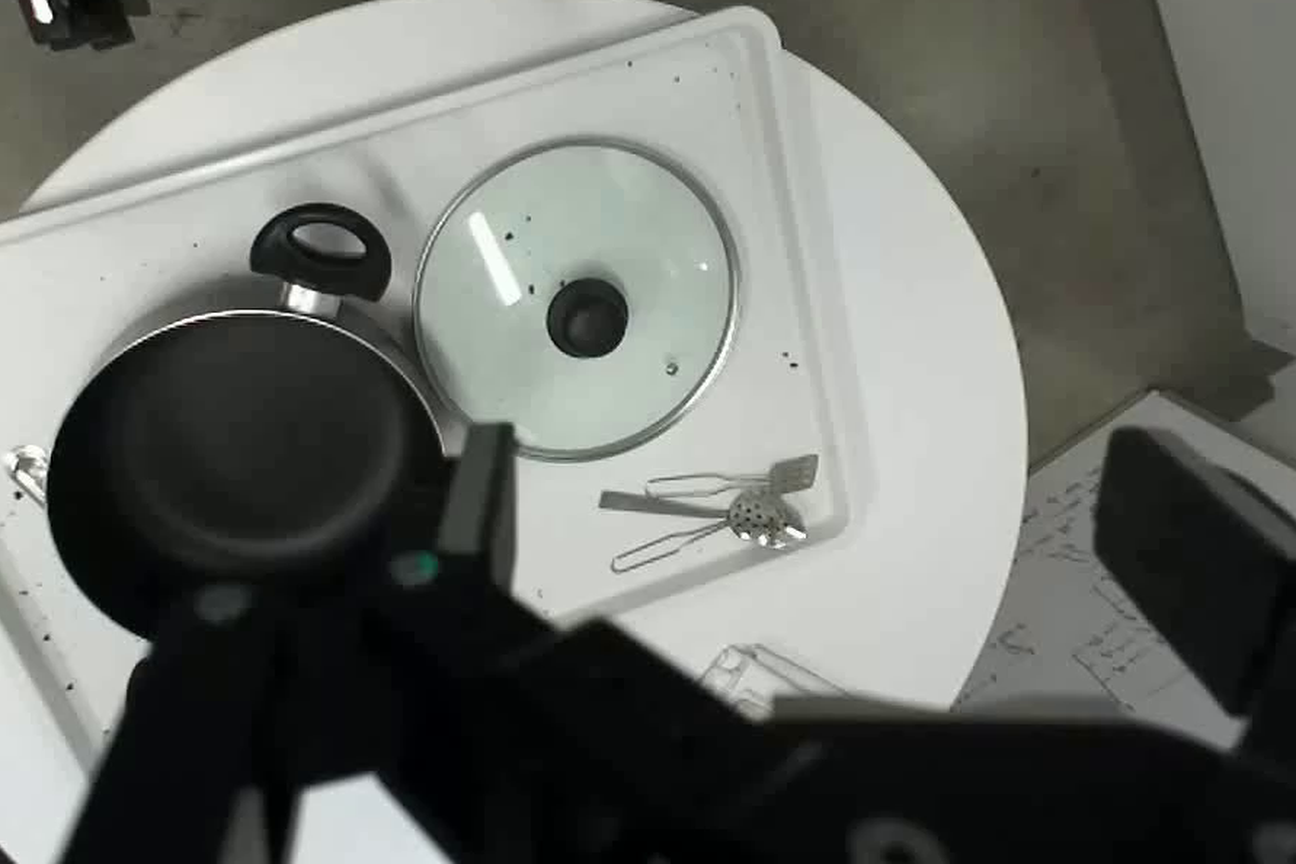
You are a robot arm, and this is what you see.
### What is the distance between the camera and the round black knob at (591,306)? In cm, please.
approx. 75.9 centimeters

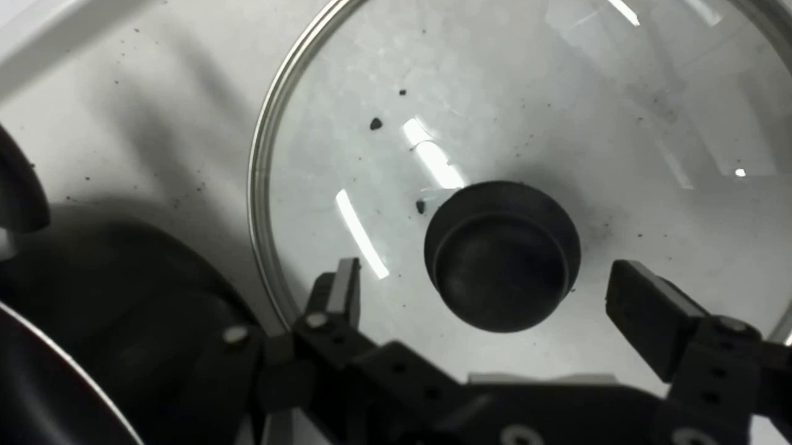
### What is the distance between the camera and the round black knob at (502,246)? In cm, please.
approx. 15.4 centimeters

